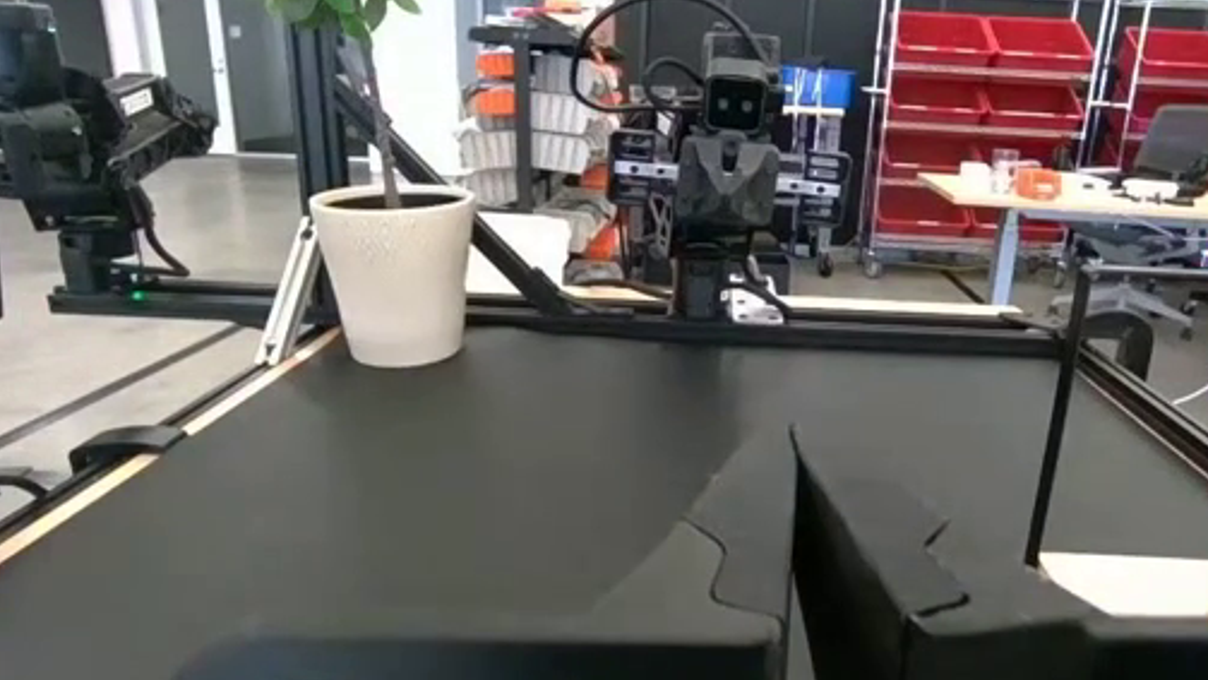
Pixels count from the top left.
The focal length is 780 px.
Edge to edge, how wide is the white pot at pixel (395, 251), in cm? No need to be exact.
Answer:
Measured across, the white pot at pixel (395, 251) comes to 11 centimeters.
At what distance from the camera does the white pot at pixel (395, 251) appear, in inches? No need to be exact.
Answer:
The white pot at pixel (395, 251) has a depth from the camera of 24 inches.
